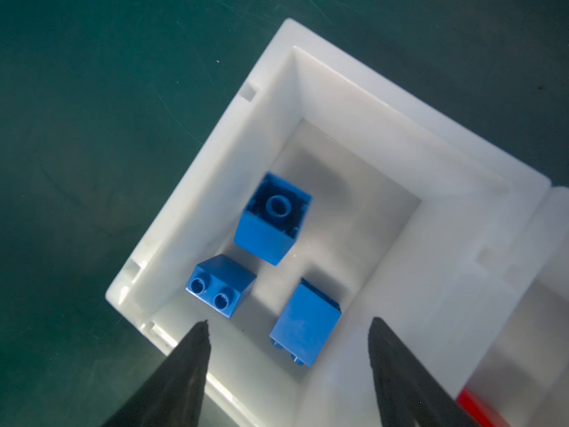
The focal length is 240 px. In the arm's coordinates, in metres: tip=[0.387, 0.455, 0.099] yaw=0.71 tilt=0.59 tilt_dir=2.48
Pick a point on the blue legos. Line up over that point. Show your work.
Blue legos: at (273, 218)
Spot straight below the gripper: (292, 294)
Error right in the picture ≈ -0.010 m
Error up in the picture ≈ 0.045 m
Picture right, in the arm's axes = (cos(yaw), sin(yaw)) = (cos(0.71), sin(0.71)) = (0.758, 0.652)
Picture up, in the arm's axes = (-sin(yaw), cos(yaw)) = (-0.652, 0.758)
Move = error right × picture right + error up × picture up = -0.010 × (0.758, 0.652) + 0.045 × (-0.652, 0.758) = (-0.037, 0.028) m
New position = tip + move = (0.387, 0.455) + (-0.037, 0.028) = (0.350, 0.483) m
Distance to move = √((-0.037)² + 0.028²) = 0.046 m
Already lined up (within 0.02 m)? 0.046 ≥ 0.02, so no
